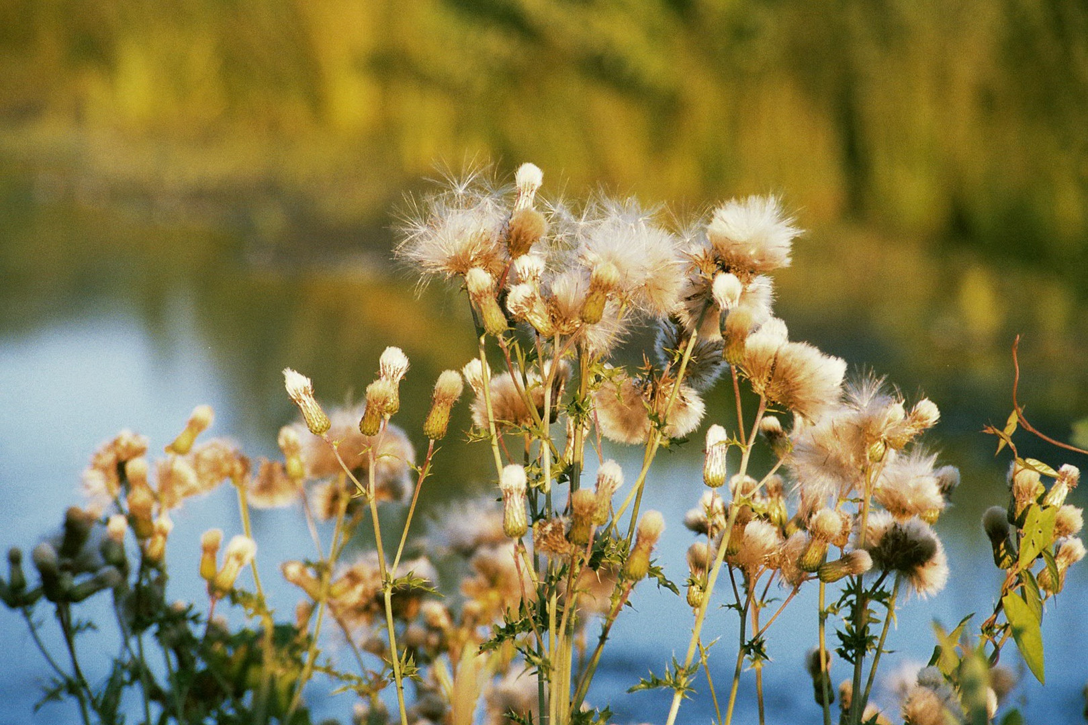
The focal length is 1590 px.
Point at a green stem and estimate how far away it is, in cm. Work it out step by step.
Pixel: (882, 642)
Edge pixels: (862, 711), (898, 575)
Size in pixels = √((898 - 862)² + (711 - 575)²) = 141 px
Actual size ≈ 3.8 cm
Distance from the camera = focal length × actual size / size in pixels = 1590 × 3.8 / 141 = 42.9 cm
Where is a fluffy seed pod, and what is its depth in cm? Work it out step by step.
Pixel: (514, 501)
Edge pixels: (512, 463), (516, 538)
Size in pixels = √((516 - 512)² + (538 - 463)²) = 75 px
Actual size ≈ 1.8 cm
Distance from the camera = focal length × actual size / size in pixels = 1590 × 1.8 / 75 = 38.2 cm
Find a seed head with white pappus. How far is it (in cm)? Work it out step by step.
Pixel: (752, 233)
Edge pixels: (707, 225), (792, 242)
Size in pixels = √((792 - 707)² + (242 - 225)²) = 87 px
Actual size ≈ 2.2 cm
Distance from the camera = focal length × actual size / size in pixels = 1590 × 2.2 / 87 = 40.2 cm
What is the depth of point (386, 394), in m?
0.416
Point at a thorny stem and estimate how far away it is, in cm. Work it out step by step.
Pixel: (489, 408)
Edge pixels: (480, 336), (500, 477)
Size in pixels = √((500 - 480)² + (477 - 336)²) = 142 px
Actual size ≈ 3.6 cm
Distance from the camera = focal length × actual size / size in pixels = 1590 × 3.6 / 142 = 40.3 cm
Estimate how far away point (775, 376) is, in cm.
40.0
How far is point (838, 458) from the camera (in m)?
0.428
